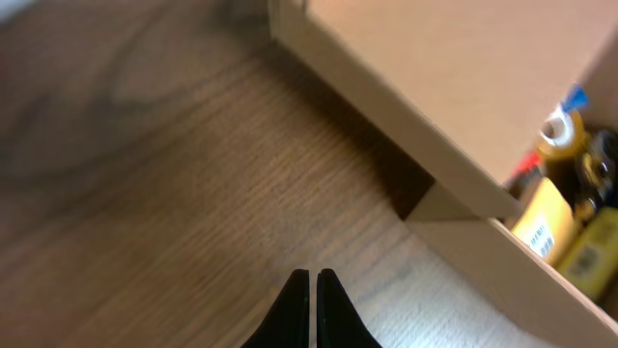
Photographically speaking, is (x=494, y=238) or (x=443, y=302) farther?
(x=443, y=302)

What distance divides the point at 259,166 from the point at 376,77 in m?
0.117

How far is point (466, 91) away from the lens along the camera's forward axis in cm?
16.0

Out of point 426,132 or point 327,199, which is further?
point 327,199

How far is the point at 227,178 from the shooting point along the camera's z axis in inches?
9.20

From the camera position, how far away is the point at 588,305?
148 mm

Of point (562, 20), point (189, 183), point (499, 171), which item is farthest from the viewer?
point (189, 183)

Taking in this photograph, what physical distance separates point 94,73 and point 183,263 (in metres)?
0.157

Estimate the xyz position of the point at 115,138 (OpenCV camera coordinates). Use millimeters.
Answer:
(-143, -26, 227)

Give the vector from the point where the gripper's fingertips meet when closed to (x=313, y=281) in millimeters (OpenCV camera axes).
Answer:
(2, 45, 134)

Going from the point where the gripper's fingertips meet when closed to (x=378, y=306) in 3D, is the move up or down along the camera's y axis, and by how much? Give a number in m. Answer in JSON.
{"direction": "down", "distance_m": 0.065}

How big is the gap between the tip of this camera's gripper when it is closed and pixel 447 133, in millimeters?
104

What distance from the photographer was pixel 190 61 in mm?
245

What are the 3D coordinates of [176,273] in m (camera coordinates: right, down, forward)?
(-0.094, 0.069, 0.217)

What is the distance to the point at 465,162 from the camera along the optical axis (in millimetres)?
154

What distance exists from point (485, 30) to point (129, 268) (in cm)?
26.5

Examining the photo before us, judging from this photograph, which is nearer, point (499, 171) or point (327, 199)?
point (499, 171)

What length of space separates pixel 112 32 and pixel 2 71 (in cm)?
7.9

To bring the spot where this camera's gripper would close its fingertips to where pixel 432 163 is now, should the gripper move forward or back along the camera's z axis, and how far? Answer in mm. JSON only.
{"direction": "forward", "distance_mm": 75}

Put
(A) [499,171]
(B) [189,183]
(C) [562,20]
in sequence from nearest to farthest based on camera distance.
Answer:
(A) [499,171] → (C) [562,20] → (B) [189,183]

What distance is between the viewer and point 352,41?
0.155 metres

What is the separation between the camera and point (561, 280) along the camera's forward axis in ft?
0.488

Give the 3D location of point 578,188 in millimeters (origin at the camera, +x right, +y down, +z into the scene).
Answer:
(218, 12, 252)

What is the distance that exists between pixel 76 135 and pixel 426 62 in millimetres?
238

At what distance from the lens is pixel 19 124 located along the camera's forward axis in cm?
22.0

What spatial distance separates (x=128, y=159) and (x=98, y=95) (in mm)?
55

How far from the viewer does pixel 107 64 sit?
23.6cm
